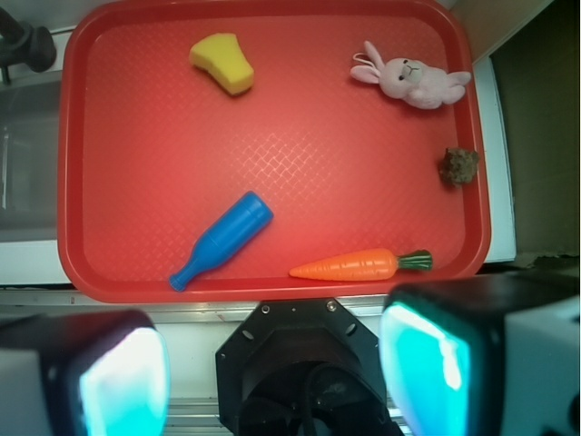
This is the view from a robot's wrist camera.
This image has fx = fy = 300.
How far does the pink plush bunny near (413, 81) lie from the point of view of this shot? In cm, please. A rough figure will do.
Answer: Approximately 28 cm
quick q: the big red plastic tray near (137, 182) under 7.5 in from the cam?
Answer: No
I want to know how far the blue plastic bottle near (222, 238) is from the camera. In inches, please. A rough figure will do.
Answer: Approximately 10 in
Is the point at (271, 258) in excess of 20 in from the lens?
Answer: No
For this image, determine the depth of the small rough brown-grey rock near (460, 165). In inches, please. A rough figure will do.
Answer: Approximately 11 in
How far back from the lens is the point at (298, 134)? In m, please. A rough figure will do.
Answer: Approximately 0.29 m
